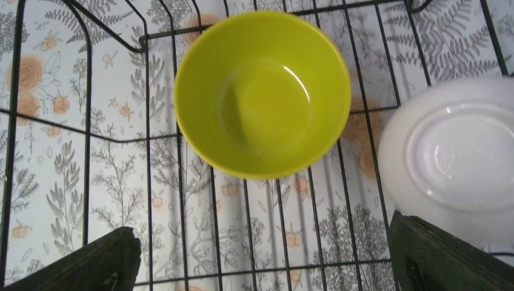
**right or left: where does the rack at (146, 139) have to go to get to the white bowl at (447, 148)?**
right

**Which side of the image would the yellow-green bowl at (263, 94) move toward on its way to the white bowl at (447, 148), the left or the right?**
right

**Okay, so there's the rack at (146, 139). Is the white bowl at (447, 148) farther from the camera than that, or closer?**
closer

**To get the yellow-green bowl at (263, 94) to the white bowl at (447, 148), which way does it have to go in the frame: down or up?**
down

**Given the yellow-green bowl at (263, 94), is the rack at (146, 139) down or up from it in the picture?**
down

